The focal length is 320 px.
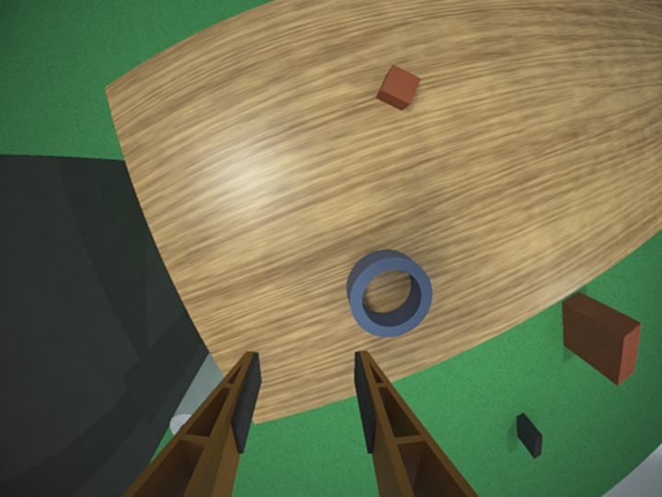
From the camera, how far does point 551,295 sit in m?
0.45

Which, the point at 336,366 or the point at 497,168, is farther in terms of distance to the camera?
the point at 336,366

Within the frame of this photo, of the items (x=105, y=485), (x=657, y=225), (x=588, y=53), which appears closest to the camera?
(x=105, y=485)

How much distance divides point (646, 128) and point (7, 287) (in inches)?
46.71

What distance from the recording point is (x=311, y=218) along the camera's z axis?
1.341 feet

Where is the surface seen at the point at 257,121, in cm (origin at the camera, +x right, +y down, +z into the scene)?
(-9.4, -16.2, 38.0)

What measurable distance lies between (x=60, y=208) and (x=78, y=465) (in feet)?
1.50

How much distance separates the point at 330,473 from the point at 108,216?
1.79 meters

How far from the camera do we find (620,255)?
0.45 meters

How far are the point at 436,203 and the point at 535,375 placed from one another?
68.69 inches

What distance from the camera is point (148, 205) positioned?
1.290 feet

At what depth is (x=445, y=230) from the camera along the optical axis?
420mm

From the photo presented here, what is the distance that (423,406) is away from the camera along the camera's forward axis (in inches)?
59.03

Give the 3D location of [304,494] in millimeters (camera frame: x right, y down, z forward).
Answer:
(-169, 1583, 1621)

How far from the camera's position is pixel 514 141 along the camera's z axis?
39.8 cm

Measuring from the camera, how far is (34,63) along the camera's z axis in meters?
1.01

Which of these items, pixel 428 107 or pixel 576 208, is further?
pixel 576 208
